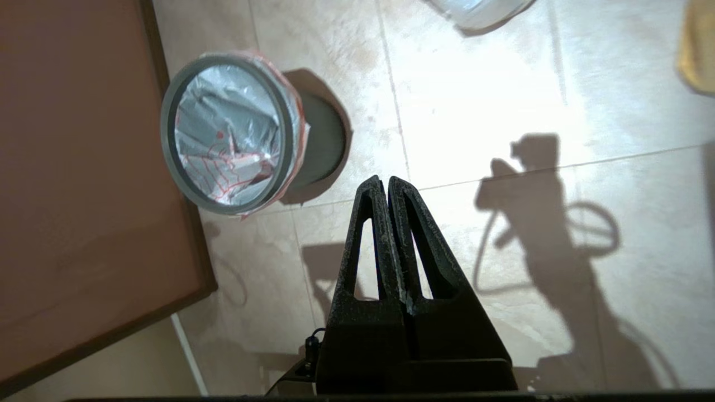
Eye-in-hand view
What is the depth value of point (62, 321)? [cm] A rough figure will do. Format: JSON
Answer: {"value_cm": 69}
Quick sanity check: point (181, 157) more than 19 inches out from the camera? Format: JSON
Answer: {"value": true}
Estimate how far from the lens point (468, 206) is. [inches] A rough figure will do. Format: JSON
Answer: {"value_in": 28}
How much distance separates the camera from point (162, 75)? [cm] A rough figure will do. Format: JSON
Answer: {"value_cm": 96}
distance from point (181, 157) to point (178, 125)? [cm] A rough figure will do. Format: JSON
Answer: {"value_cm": 6}
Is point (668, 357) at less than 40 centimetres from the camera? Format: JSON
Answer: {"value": false}
